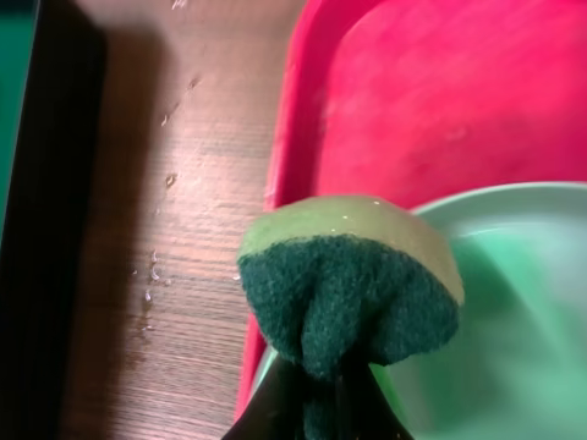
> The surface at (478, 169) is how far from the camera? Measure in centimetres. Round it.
Its depth is about 14 cm.
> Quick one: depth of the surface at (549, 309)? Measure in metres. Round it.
It's 0.13 m away.
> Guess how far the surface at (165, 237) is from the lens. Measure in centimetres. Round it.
17 cm or so.
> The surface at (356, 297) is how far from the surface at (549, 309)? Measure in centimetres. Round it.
The distance is about 9 cm.
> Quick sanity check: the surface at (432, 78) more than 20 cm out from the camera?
nope
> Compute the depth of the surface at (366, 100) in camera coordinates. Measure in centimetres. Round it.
Depth: 15 cm.
